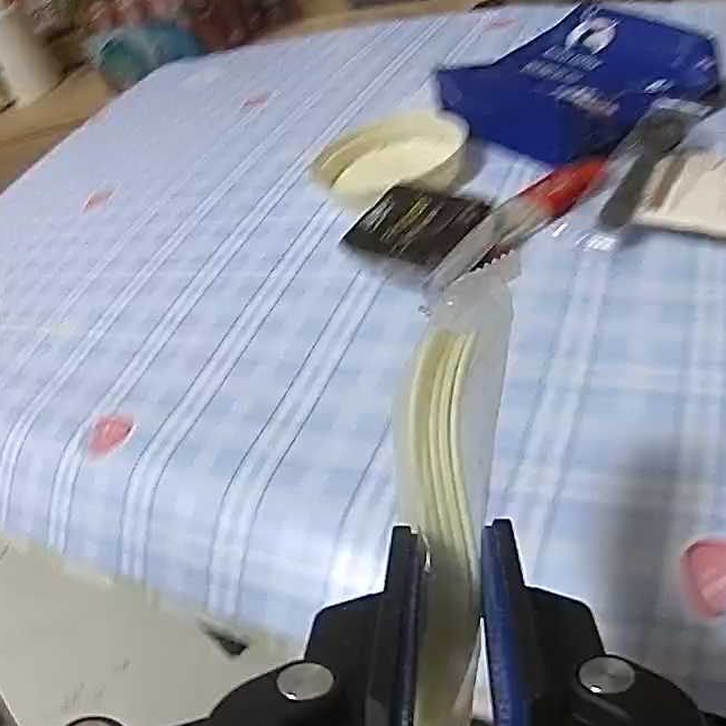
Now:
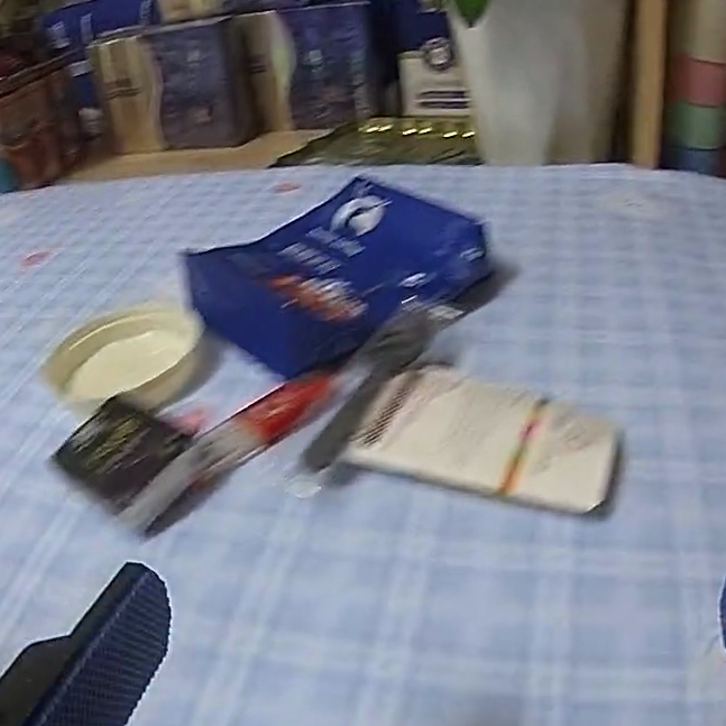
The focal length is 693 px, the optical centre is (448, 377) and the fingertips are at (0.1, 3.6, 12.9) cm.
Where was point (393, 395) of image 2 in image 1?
[665, 172]
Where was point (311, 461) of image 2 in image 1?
[606, 222]
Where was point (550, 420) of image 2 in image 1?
out of view
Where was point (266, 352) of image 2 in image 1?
[532, 146]
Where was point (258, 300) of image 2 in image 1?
[519, 101]
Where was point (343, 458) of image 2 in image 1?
[634, 220]
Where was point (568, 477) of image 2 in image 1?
out of view
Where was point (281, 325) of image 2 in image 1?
[550, 118]
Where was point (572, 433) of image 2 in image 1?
out of view
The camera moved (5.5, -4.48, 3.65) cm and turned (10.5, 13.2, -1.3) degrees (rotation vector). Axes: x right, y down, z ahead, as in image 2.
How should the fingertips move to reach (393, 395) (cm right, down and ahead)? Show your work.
Same point in image 1: (665, 172)
Lens distortion: too large to triangulate
Depth by eye ~ 30.3 cm
Right of the camera = (x - centre x) * depth / focal length = (393 - 448) * 30.3 / 693 = -2.4 cm
Down from the camera = (y - centre y) * depth / focal length = (395 - 377) * 30.3 / 693 = 0.8 cm
Offset = (right, down, depth) - fingertips = (-2.4, 0.8, 30.3) - (0.1, 3.6, 12.9) = (-2.5, -2.8, 17.4) cm
Between the fingers? no
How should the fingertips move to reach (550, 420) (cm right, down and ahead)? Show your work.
Same point in image 1: out of view, so can't triangulate
Depth by eye ~ 28.5 cm
Right of the camera = (x - centre x) * depth / focal length = (550 - 448) * 28.5 / 693 = 4.2 cm
Down from the camera = (y - centre y) * depth / focal length = (420 - 377) * 28.5 / 693 = 1.8 cm
Offset = (right, down, depth) - fingertips = (4.2, 1.8, 28.5) - (0.1, 3.6, 12.9) = (4.1, -1.8, 15.6) cm
Between the fingers? no
